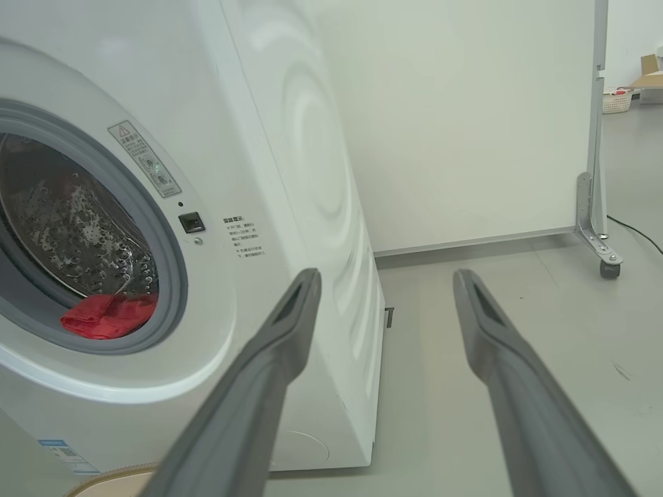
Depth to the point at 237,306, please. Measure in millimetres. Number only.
393
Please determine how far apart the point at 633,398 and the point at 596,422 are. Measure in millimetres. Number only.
85
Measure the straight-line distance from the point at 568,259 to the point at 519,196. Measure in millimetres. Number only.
234
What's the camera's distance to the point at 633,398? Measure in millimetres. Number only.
485
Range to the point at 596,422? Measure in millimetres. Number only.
475
